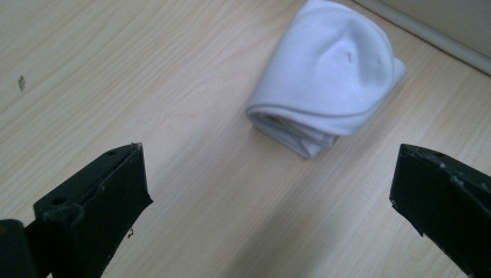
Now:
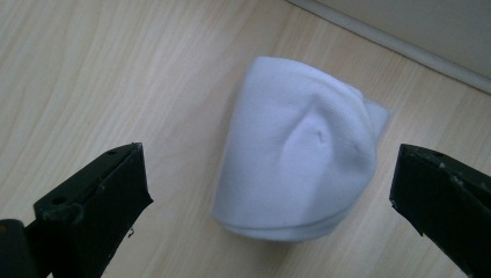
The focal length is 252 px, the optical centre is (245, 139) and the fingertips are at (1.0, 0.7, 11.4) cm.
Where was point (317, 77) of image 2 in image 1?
[353, 12]
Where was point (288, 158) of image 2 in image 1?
[322, 69]
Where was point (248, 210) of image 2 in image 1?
[283, 91]
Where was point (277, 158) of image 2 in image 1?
[314, 63]
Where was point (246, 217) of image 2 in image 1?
[280, 96]
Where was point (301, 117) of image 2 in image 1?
[337, 38]
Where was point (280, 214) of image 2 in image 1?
[309, 102]
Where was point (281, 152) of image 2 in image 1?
[318, 60]
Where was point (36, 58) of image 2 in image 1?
out of view
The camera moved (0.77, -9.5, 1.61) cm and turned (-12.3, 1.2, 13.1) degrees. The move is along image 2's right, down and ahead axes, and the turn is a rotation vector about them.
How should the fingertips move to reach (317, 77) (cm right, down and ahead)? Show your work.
In image 1: (353, 12)
Lens distortion: small
Without the rotation = (353, 12) rotated by (12.3, -1.2, -13.1) degrees = (321, -89)
Disparity in y = -89 - 77 = -166 px
Pixels from centre = -89 - 139 = -228 px
Depth = (focal length * move down - pixels from centre * move ahead) / disparity = (252 * (-9.5) - (-228) * 1.61) / (-166) = (-2394 - (-367.08)) / (-166) = -2026.92 / (-166) = 12.2 cm
Right of the camera = (x - centre x) * depth / focal length = (317 - 245) * 12.2 / 252 = 3.5 cm
Down from the camera = (y - centre y) * depth / focal length = (77 - 139) * 12.2 / 252 = -3.0 cm
Offset = (right, down, depth) - fingertips = (3.5, -3.0, 12.2) - (1.0, 0.7, 11.4) = (2.5, -3.7, 0.8) cm
Between the fingers? no
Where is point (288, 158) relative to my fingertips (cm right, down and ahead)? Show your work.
In image 1: (322, 69)
Lens distortion: small
Without the rotation = (322, 69) rotated by (12.3, -1.2, -13.1) degrees = (297, -10)
Disparity in y = -10 - 158 = -168 px
Pixels from centre = -10 - 139 = -149 px
Depth = (focal length * move down - pixels from centre * move ahead) / disparity = (252 * (-9.5) - (-149) * 1.61) / (-168) = (-2394 - (-239.89)) / (-168) = -2154.11 / (-168) = 12.8 cm
Right of the camera = (x - centre x) * depth / focal length = (288 - 245) * 12.8 / 252 = 2.2 cm
Down from the camera = (y - centre y) * depth / focal length = (158 - 139) * 12.8 / 252 = 1.0 cm
Offset = (right, down, depth) - fingertips = (2.2, 1.0, 12.8) - (1.0, 0.7, 11.4) = (1.2, 0.3, 1.4) cm
Between the fingers? maybe
